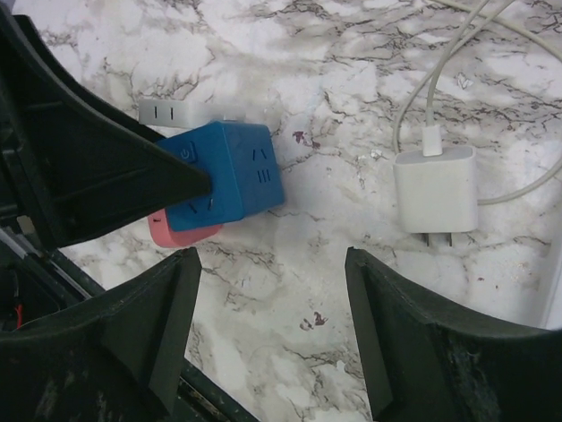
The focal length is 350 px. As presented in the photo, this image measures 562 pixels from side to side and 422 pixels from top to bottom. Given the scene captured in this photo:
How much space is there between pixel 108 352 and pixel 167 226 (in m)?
0.160

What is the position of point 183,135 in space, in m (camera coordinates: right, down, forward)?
(-0.059, -0.045, 0.211)

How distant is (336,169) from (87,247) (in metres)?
0.286

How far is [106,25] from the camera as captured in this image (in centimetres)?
39.7

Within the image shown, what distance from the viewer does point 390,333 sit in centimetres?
8.9

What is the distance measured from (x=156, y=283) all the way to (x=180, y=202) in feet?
0.332

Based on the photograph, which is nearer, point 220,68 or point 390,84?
point 390,84

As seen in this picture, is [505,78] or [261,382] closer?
[505,78]

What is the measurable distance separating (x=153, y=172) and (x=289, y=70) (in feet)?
0.493

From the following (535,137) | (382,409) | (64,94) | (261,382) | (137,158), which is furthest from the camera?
(261,382)

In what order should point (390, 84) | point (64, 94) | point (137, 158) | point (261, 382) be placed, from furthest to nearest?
point (261, 382) > point (390, 84) > point (137, 158) > point (64, 94)

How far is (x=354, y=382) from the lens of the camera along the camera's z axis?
0.233m

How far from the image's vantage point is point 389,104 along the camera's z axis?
23.9 cm

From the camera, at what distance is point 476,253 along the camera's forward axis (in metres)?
0.207

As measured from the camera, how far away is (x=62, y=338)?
0.063 m

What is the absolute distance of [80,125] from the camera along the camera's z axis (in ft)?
0.523

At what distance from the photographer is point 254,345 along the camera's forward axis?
271 mm

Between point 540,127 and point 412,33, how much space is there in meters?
0.102

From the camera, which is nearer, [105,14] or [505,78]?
[505,78]

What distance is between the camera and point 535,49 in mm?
202

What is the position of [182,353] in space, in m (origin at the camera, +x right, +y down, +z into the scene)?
(-0.037, 0.053, 0.130)

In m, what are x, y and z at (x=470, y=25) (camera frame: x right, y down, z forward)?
(0.120, -0.118, 0.220)

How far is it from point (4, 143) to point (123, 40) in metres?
0.287
